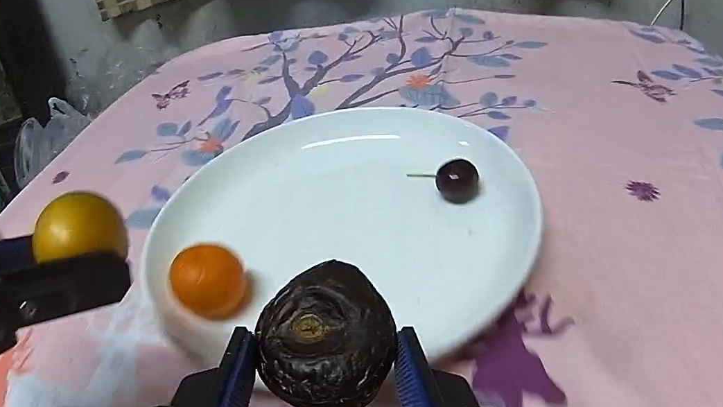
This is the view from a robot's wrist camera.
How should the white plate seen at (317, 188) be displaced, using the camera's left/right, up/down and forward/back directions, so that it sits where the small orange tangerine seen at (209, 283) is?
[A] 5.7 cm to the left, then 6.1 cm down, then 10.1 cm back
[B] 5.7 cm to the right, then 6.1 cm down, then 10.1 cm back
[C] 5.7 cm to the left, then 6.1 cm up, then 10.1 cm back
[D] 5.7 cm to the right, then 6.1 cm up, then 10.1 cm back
[A]
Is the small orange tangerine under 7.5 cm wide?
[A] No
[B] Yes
[B]
